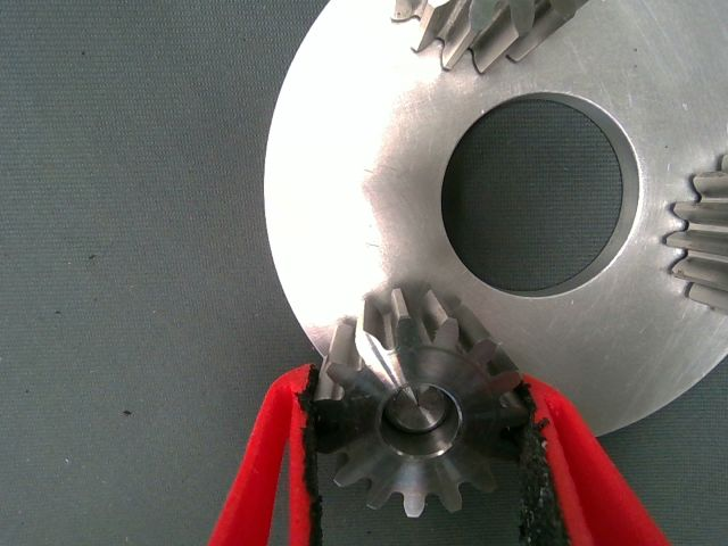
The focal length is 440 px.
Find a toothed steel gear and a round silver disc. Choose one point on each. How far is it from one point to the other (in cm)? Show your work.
Toothed steel gear: pixel (415, 398), depth ~ 9.0 cm
Round silver disc: pixel (370, 120), depth ~ 10.4 cm
Offset across the image ~ 6.2 cm
Depth offset = 10.4 - 9.0 = 1.4 cm
Total distance = sqrt(offset across the image**2 + depth offset**2) = sqrt(6.2**2 + 1.4**2) = 6.4 cm
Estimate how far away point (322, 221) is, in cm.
10.8
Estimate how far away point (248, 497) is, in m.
0.07
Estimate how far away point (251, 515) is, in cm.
6.6
